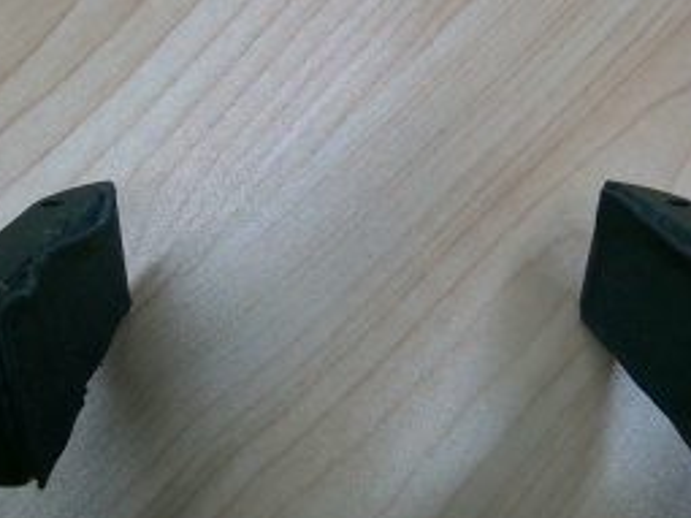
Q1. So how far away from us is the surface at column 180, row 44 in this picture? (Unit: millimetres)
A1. 121 millimetres

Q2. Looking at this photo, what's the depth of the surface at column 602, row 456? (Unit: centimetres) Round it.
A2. 10 centimetres

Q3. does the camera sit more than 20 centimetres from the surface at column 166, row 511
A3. No

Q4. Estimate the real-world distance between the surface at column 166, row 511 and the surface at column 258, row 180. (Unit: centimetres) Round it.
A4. 6 centimetres

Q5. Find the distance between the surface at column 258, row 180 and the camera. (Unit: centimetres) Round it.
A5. 11 centimetres

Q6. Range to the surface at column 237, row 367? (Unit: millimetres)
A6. 97 millimetres

